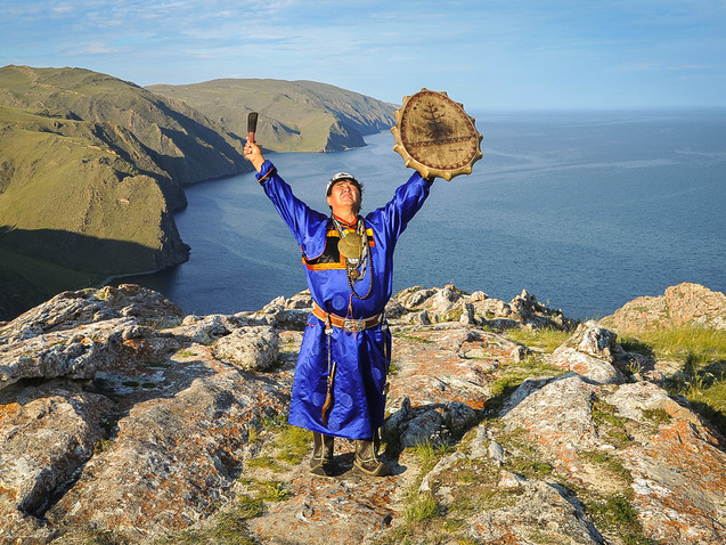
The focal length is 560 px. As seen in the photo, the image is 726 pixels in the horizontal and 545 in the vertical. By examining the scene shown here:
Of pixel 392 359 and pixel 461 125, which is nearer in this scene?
pixel 461 125

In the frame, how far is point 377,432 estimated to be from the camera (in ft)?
21.4

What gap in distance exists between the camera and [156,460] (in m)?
6.01

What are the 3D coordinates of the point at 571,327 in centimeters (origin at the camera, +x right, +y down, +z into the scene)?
(611, 163, 1696)

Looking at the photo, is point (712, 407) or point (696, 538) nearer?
point (696, 538)

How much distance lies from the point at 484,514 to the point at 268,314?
8.91 m

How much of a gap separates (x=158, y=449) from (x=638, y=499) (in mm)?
4866

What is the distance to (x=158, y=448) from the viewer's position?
20.3 ft

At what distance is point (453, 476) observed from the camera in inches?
230

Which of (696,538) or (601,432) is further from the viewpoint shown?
(601,432)

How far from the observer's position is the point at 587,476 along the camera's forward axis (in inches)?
224

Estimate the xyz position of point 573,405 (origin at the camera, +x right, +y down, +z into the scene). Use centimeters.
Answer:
(248, 157, 681)

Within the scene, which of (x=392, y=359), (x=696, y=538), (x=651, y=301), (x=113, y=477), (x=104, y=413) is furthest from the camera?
(x=651, y=301)

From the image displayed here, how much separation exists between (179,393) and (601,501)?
17.2 ft

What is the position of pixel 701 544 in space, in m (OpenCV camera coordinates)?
(2.67, 2.15, 4.63)

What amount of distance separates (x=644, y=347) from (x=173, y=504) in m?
9.12

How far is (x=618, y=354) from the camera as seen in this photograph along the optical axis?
10.1 meters

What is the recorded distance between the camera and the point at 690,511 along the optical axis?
5.01 m

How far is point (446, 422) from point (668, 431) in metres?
2.42

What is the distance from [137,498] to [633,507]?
15.3ft

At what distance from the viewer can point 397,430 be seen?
7128mm

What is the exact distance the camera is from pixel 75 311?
1221 cm

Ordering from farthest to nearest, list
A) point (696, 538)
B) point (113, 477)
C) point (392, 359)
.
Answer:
point (392, 359) > point (113, 477) > point (696, 538)
